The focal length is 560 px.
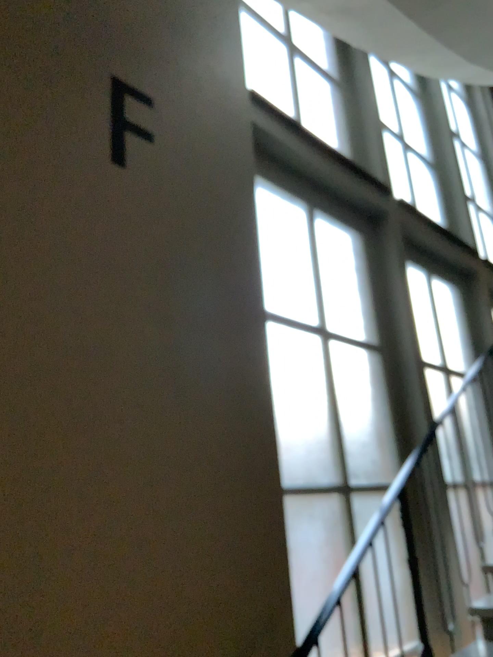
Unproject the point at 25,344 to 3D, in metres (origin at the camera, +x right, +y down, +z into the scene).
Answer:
(-0.63, 0.06, 1.60)

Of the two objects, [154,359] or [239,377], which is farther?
[239,377]

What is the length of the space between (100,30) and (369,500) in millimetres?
2704

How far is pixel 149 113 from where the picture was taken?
7.48 feet

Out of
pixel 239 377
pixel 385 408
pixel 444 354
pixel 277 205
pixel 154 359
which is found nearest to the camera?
pixel 154 359

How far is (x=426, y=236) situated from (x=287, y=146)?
73.6 inches

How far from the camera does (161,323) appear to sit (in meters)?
2.02

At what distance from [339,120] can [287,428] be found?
2638 millimetres

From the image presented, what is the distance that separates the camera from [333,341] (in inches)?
139

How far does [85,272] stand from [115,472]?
0.65m

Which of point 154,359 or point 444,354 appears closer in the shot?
point 154,359

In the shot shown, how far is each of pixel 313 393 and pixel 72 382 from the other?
5.55 ft

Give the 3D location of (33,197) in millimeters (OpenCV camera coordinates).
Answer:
(-664, -388, 1756)

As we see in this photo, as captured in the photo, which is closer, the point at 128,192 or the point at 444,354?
the point at 128,192

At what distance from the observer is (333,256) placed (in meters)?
3.72

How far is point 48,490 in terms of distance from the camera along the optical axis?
60.2 inches

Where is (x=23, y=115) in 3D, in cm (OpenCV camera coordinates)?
(-72, -67, 181)

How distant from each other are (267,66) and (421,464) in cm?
268

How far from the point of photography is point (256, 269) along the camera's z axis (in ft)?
8.34

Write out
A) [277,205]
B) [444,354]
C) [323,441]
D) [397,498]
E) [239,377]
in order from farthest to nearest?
[444,354] → [277,205] → [323,441] → [397,498] → [239,377]

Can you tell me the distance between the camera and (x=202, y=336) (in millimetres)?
2160

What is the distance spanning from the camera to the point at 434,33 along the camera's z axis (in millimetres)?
3410

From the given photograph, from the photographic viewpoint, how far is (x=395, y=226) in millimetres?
4172
